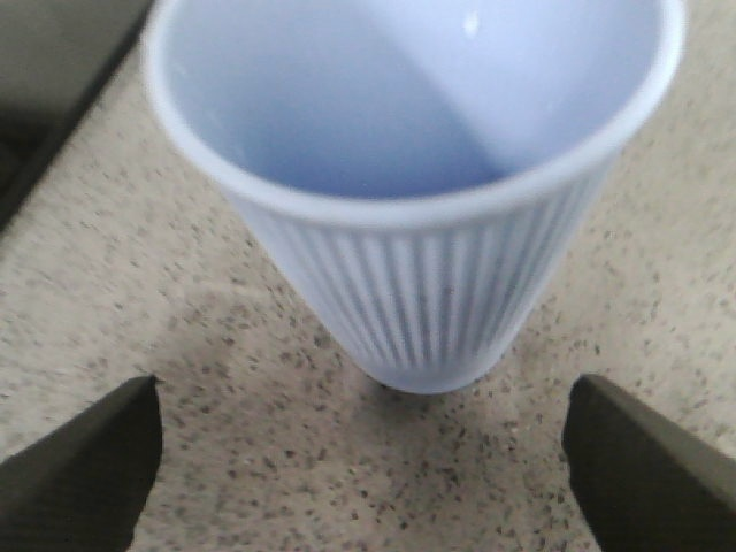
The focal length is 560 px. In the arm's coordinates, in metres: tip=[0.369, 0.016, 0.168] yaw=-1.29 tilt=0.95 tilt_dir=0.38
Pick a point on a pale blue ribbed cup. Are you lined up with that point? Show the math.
Pale blue ribbed cup: at (412, 152)
Where the gripper would land if lowered vertically: (400, 472)
Offset right in the picture: about 0.013 m
Offset up in the picture: about 0.070 m
Picture right, in the arm's axes = (cos(yaw), sin(yaw)) = (cos(-1.29), sin(-1.29)) = (0.277, -0.961)
Picture up, in the arm's axes = (-sin(yaw), cos(yaw)) = (0.961, 0.277)
Move = offset right * picture right + offset up * picture up = 0.013 * (0.277, -0.961) + 0.070 * (0.961, 0.277) = (0.071, 0.007) m
Goal = tip + move = (0.369, 0.016) + (0.071, 0.007) = (0.440, 0.023) m
Length of the move = sqrt(0.071^2 + 0.007^2) = 0.071 m
Lined up (within 0.02 m)? 0.071 >= 0.02, so no
